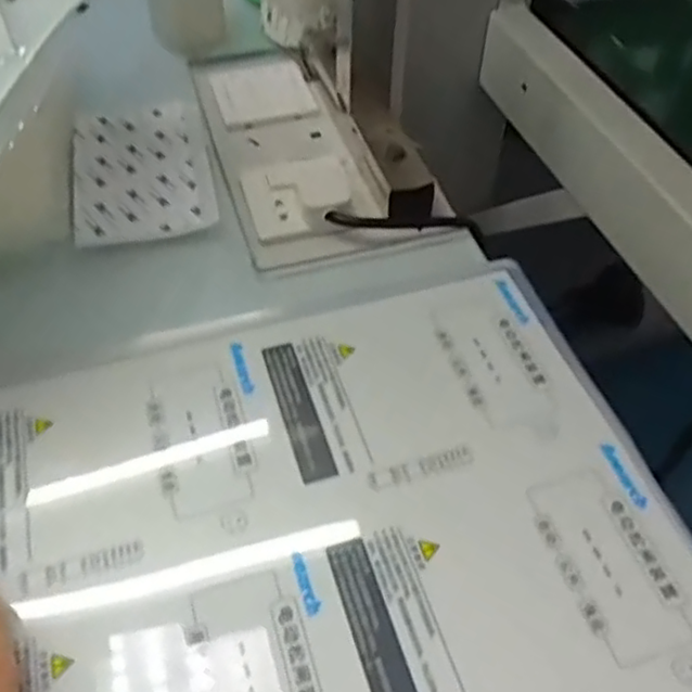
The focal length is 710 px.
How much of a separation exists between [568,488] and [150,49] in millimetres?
562

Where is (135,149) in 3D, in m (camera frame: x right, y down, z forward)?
(-0.177, -0.166, 0.599)

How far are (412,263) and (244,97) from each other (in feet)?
0.87

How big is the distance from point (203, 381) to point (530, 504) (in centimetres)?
19.8

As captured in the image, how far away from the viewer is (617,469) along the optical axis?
39.1 centimetres

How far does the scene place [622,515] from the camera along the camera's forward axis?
1.231ft

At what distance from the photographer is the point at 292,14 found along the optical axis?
0.69 m

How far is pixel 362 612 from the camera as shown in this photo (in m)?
0.34

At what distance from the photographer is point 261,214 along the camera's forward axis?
1.846 ft

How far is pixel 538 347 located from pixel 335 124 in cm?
31.9

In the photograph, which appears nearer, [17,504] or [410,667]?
[410,667]

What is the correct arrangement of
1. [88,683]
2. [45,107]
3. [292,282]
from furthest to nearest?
[45,107] → [292,282] → [88,683]

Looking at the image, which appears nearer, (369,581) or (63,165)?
(369,581)

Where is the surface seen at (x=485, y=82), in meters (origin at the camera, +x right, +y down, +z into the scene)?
(0.151, -0.285, 0.773)

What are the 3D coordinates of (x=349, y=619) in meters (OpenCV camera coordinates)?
(0.002, 0.130, 0.339)

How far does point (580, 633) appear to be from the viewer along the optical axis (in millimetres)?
339

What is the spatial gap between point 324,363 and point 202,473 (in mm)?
100

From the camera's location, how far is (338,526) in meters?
0.37

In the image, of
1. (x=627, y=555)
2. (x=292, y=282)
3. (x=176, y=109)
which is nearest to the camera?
(x=627, y=555)

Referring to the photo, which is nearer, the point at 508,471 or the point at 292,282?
the point at 508,471

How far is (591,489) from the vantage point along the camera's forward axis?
0.39 metres

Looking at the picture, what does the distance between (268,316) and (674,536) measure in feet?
0.87

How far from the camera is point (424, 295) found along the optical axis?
18.56 inches
